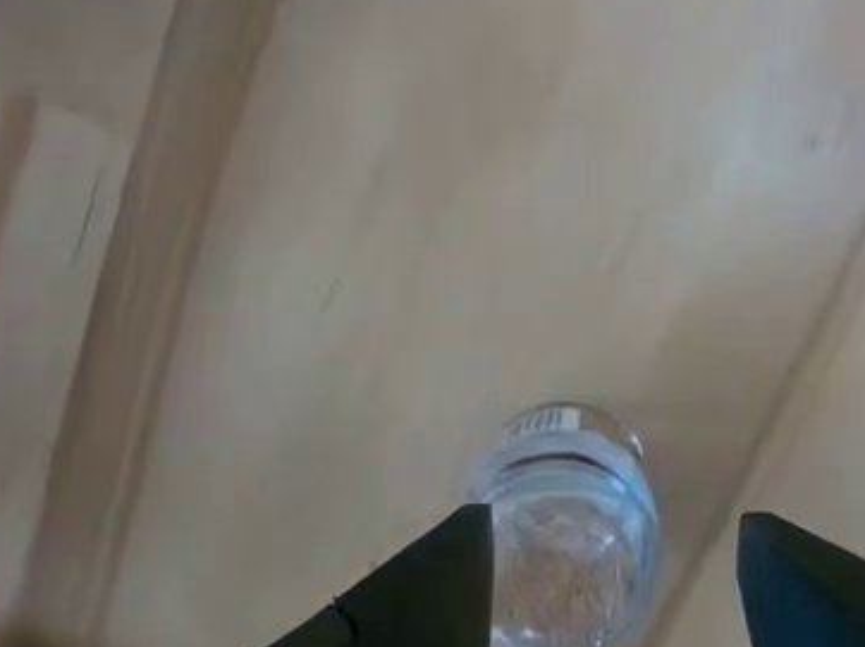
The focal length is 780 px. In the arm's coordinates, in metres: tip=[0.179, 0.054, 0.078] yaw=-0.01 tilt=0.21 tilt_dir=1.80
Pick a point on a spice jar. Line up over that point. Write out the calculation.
Spice jar: pixel (565, 600)
Going straight down, the gripper lands at: (611, 472)
Gap right in the picture ≈ -0.009 m
Gap up in the picture ≈ -0.019 m
Picture right, in the arm's axes = (cos(yaw), sin(yaw)) = (cos(-0.01), sin(-0.01)) = (1.000, -0.010)
Picture up, in the arm's axes = (-sin(yaw), cos(yaw)) = (0.010, 1.000)
Move = gap right × picture right + gap up × picture up = -0.009 × (1.000, -0.010) + (-0.019) × (0.010, 1.000) = (-0.009, -0.019) m
Goal = tip + move = (0.179, 0.054) + (-0.009, -0.019) = (0.170, 0.035) m
Distance to move = √((-0.009)² + (-0.019)²) = 0.021 m
Lined up to begin with (within 0.02 m)? 0.021 ≥ 0.02, so no
